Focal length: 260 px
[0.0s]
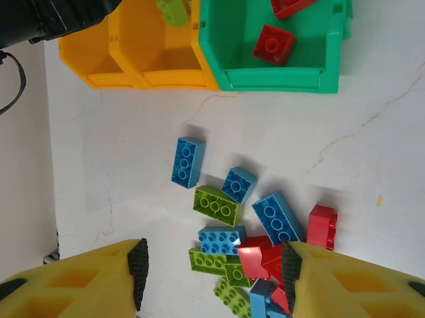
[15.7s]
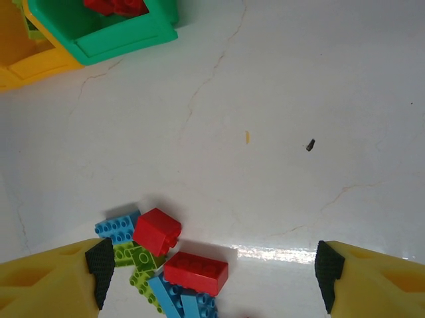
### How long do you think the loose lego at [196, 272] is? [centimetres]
About 6.8 centimeters

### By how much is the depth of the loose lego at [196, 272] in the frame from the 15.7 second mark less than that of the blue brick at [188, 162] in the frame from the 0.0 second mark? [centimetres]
7.3 centimeters

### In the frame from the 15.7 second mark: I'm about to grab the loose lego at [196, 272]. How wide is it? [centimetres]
About 3.6 centimeters

